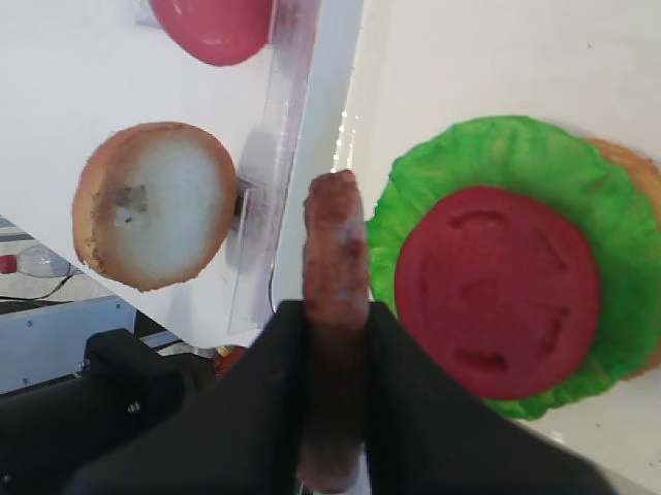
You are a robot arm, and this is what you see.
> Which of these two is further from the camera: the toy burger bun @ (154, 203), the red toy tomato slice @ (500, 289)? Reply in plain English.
The toy burger bun is further away.
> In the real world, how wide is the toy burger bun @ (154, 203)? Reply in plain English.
About 88 mm across.
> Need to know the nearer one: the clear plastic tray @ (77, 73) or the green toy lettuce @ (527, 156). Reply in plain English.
Should be the green toy lettuce.
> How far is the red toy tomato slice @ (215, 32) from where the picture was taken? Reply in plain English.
Approximately 246 mm.
